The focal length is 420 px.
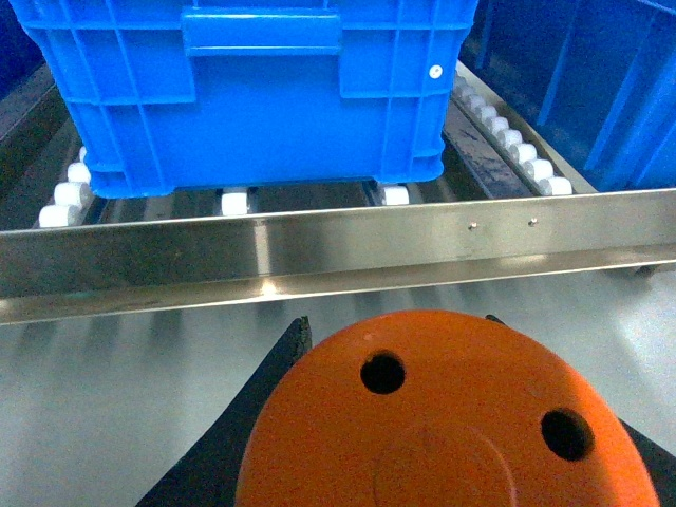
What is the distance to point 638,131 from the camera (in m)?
0.367

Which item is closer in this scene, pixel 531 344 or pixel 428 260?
pixel 531 344

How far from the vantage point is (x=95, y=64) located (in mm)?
284

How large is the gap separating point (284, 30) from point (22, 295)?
277 millimetres

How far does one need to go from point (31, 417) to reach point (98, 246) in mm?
422

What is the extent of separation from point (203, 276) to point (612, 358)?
662 millimetres

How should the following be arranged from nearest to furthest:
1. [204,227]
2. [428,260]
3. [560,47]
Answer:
[204,227]
[428,260]
[560,47]

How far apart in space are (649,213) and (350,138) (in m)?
0.286

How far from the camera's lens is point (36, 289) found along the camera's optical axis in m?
0.322

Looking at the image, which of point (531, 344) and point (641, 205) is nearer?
point (531, 344)

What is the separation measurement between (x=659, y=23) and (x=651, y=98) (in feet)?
0.180

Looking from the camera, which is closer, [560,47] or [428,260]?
[428,260]

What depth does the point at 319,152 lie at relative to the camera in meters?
0.360

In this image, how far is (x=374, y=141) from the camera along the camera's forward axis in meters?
0.360

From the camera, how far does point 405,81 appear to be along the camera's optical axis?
0.327 meters

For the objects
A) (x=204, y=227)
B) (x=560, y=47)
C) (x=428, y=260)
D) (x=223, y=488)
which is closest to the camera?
(x=223, y=488)

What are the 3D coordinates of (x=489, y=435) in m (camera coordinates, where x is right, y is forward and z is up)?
(0.023, 0.065, -0.027)

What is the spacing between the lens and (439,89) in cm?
33.8

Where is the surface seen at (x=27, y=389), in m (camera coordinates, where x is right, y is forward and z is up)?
(-0.447, 0.595, -0.180)

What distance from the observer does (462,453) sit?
0.064m

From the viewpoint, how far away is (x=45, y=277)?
317mm

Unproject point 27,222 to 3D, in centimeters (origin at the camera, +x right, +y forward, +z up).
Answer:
(-28.4, 37.9, 3.6)

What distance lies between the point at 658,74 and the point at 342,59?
0.257 m
